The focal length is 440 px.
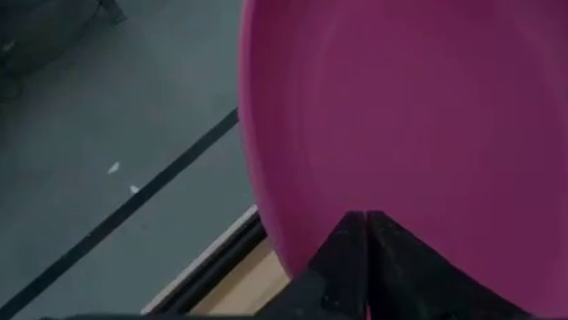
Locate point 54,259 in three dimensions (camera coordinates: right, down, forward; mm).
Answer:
(-824, 362, 1669)

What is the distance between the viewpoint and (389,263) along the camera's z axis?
7.6cm

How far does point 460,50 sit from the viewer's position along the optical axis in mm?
167

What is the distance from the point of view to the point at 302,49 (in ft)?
0.45

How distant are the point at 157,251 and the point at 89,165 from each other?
23.86 inches

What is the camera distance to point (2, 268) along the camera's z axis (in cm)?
172.7

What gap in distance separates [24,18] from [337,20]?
10.823 feet

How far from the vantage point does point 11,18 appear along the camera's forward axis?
2876 mm

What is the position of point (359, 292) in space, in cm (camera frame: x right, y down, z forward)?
(1.1, 2.0, 6.5)

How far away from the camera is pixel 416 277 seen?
2.72 inches

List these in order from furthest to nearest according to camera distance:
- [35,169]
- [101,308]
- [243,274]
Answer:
[35,169]
[101,308]
[243,274]

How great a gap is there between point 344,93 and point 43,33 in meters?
3.04

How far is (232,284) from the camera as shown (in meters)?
0.43

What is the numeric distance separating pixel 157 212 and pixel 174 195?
0.09 m

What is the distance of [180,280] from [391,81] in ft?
1.17

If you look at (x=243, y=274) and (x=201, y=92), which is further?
(x=201, y=92)

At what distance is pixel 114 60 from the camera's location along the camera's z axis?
2.37m

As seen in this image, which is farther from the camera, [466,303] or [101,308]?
[101,308]

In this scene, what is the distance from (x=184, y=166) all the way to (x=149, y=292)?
1.647 ft

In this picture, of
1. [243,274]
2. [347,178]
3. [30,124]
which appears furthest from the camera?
[30,124]

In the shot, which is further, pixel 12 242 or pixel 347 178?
pixel 12 242

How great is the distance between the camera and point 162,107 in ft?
6.63

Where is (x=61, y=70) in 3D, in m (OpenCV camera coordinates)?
(-1.167, -0.471, 2.434)
